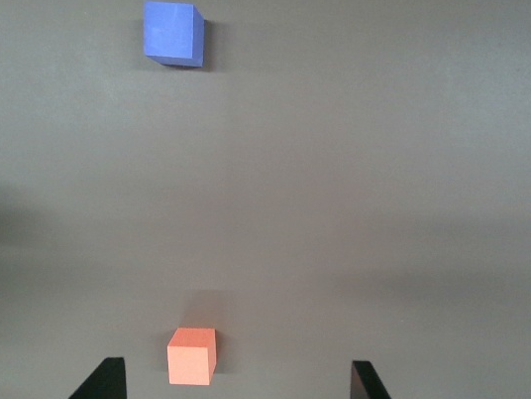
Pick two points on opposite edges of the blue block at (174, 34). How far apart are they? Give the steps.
Physical size ≈ 7.2 cm
Edge pixels: (143, 32), (203, 36)
Apparent size = √((203 - 143)² + (36 - 32)²) = 60 px
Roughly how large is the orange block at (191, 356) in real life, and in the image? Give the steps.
Physical size ≈ 8.1 cm
Edge pixels: (191, 329), (191, 384)
Apparent size = 384 - 329 = 55 px
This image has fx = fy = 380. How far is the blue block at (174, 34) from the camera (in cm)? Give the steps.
Distance = focal length × physical size / apparent size = 380 × 7.2 / 60 = 45.6 cm
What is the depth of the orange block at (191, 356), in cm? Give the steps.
Distance = focal length × physical size / apparent size = 380 × 8.1 / 55 = 56.0 cm
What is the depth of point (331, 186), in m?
0.548
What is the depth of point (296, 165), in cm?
54.4
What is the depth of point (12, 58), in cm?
52.6
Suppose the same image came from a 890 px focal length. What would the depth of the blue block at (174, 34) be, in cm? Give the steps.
Distance = focal length × physical size / apparent size = 890 × 7.2 / 60 = 106.8 cm
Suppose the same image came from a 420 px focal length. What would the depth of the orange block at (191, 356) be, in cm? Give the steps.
Distance = focal length × physical size / apparent size = 420 × 8.1 / 55 = 61.9 cm
